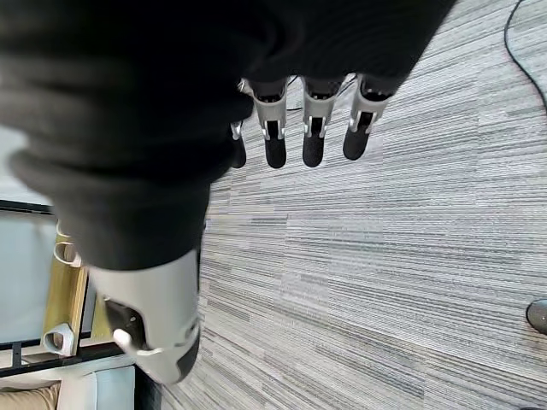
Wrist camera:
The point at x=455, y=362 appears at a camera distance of 50.3 cm.
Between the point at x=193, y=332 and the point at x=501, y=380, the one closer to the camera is the point at x=193, y=332.
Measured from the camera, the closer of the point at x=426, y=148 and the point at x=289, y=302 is the point at x=426, y=148.
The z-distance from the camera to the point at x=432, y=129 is 58.6 cm.
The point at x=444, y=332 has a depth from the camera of 52.5 cm.
